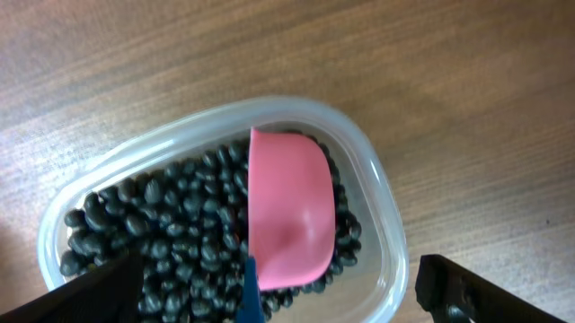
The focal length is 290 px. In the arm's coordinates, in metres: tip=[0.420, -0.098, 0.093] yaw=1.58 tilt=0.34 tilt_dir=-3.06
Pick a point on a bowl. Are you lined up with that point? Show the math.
Bowl: pixel (362, 299)
Where the gripper would land: (286, 238)
Offset right in the picture ≈ 0.052 m
Offset up in the picture ≈ -0.071 m
Picture right, in the arm's axes = (cos(yaw), sin(yaw)) = (cos(1.58), sin(1.58)) = (-0.009, 1.000)
Picture up, in the arm's axes = (-sin(yaw), cos(yaw)) = (-1.000, -0.009)
Move = offset right · picture right + offset up · picture up = 0.052 · (-0.009, 1.000) + (-0.071) · (-1.000, -0.009) = (0.071, 0.053) m
Target = tip + move = (0.420, -0.098) + (0.071, 0.053) = (0.491, -0.045) m
Distance to move = √(0.071² + 0.053²) = 0.089 m
Lined up (within 0.02 m)? 0.089 ≥ 0.02, so no
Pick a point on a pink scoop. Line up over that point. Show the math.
Pink scoop: pixel (290, 196)
Where the gripper would land: (286, 238)
Offset right in the picture ≈ 0.002 m
Offset up in the picture ≈ 0.018 m
Picture right, in the arm's axes = (cos(yaw), sin(yaw)) = (cos(1.58), sin(1.58)) = (-0.009, 1.000)
Picture up, in the arm's axes = (-sin(yaw), cos(yaw)) = (-1.000, -0.009)
Move = offset right · picture right + offset up · picture up = 0.002 · (-0.009, 1.000) + 0.018 · (-1.000, -0.009) = (-0.018, 0.002) m
Target = tip + move = (0.420, -0.098) + (-0.018, 0.002) = (0.402, -0.096) m
Distance to move = √((-0.018)² + 0.002²) = 0.018 m
Lined up already (within 0.02 m)? 0.018 < 0.02, so yes
